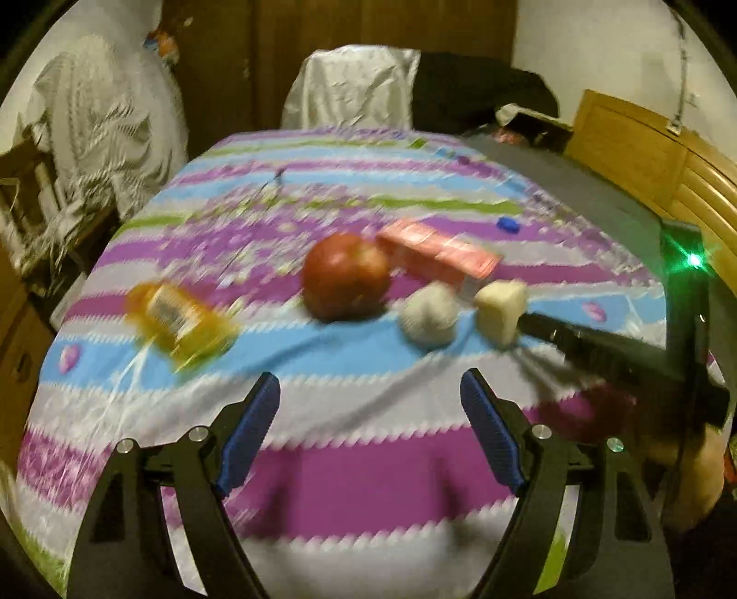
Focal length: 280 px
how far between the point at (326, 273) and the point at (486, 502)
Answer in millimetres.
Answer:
203 millimeters
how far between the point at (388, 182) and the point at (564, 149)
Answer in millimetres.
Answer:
1537 millimeters
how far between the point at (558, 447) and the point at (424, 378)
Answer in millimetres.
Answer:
136 millimeters
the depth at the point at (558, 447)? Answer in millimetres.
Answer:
62 millimeters
